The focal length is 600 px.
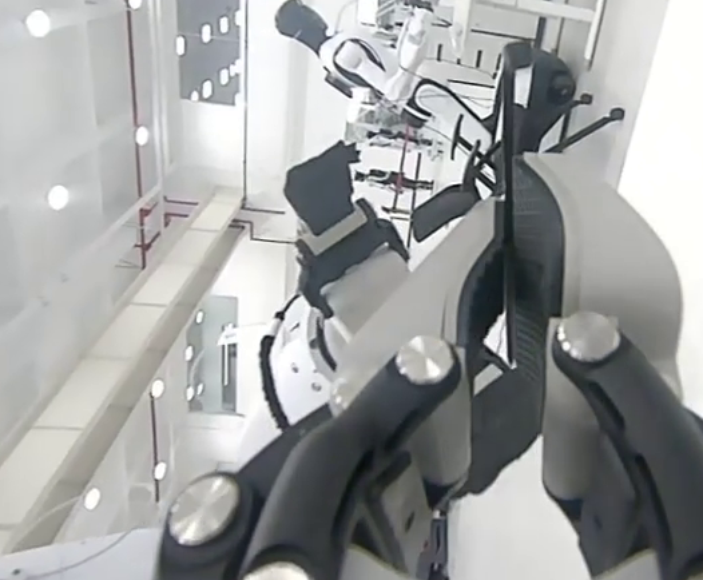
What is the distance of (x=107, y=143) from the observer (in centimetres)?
640.6

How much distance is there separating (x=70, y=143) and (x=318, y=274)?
625.8cm

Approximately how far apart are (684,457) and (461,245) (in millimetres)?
56

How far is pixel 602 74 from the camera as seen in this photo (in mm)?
2290

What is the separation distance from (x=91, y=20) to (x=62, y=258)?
2157 millimetres

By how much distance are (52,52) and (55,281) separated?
6.502ft

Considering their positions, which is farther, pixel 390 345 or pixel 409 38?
pixel 409 38

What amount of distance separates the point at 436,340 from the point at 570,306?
0.90 inches

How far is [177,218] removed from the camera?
23.808 feet

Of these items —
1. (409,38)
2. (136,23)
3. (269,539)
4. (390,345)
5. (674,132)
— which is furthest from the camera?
(136,23)

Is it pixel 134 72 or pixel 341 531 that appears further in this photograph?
pixel 134 72

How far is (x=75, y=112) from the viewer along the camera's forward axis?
5.894 m

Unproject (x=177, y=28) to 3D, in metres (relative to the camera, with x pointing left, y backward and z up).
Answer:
(1.787, -6.659, 2.838)

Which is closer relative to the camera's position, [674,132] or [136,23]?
[674,132]

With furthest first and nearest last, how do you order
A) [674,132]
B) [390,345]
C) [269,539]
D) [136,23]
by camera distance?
[136,23] > [674,132] > [390,345] > [269,539]

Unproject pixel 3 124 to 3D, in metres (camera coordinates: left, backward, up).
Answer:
(2.568, -5.291, 1.348)

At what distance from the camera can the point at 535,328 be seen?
0.111 metres

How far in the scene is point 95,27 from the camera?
19.486 feet

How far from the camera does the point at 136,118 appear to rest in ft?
22.089

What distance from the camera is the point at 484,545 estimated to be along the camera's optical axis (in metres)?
3.561

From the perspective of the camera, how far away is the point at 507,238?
0.116 m

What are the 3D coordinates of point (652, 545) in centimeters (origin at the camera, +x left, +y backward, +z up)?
(-3.4, -6.5, -2.8)

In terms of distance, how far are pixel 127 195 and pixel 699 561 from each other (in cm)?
718.6
